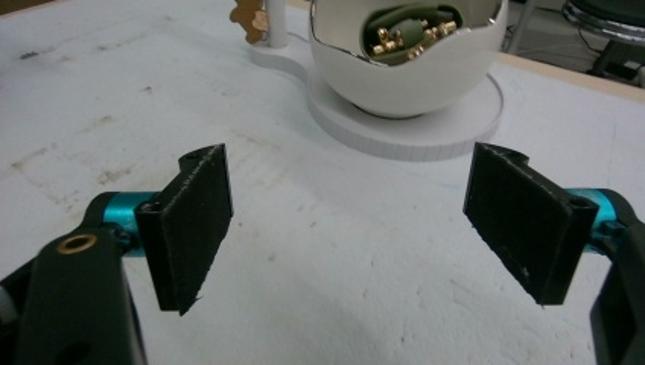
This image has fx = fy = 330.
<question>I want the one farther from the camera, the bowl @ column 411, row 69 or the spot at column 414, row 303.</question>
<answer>the bowl @ column 411, row 69</answer>
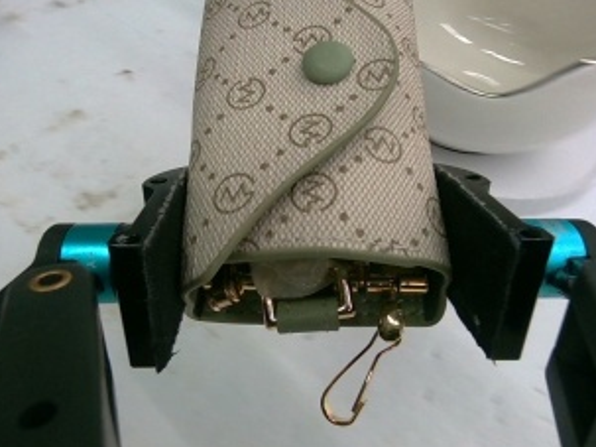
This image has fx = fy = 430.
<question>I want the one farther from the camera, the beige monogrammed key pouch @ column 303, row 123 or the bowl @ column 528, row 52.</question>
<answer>the bowl</answer>
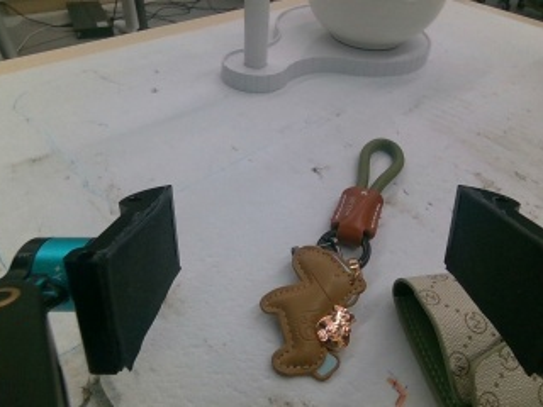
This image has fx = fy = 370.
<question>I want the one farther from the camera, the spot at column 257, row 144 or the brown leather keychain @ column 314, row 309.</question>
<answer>the spot at column 257, row 144</answer>
